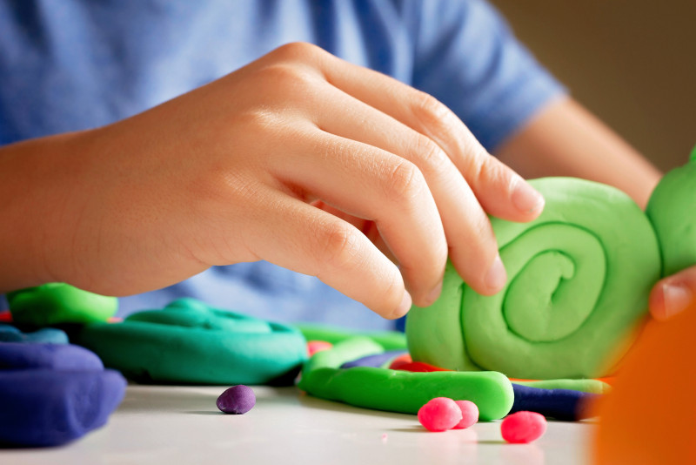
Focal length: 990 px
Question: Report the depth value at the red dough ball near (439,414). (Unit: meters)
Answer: 0.224 meters

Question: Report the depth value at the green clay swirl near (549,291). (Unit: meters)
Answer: 0.283 meters

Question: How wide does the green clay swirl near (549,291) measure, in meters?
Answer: 0.074 meters

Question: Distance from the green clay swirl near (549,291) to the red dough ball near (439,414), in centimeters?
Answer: 7.4 centimeters

